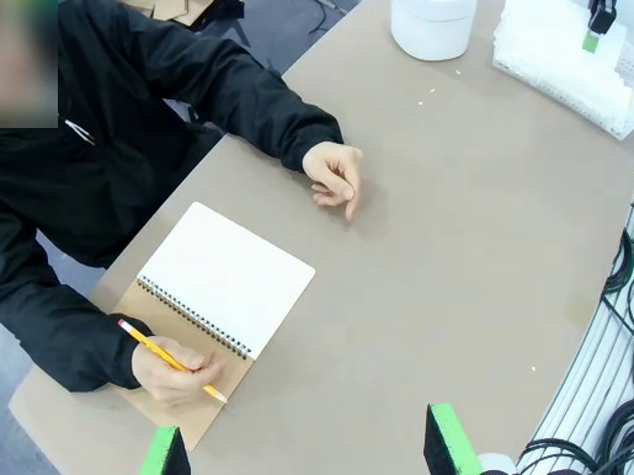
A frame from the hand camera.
In reality, the paper seen at column 224, row 272 is 132 mm wide.
The z-distance from the camera to the paper seen at column 224, row 272 is 591 mm.
Along the camera's viewing axis, the white round bin seen at column 430, row 20 is 564 mm out.
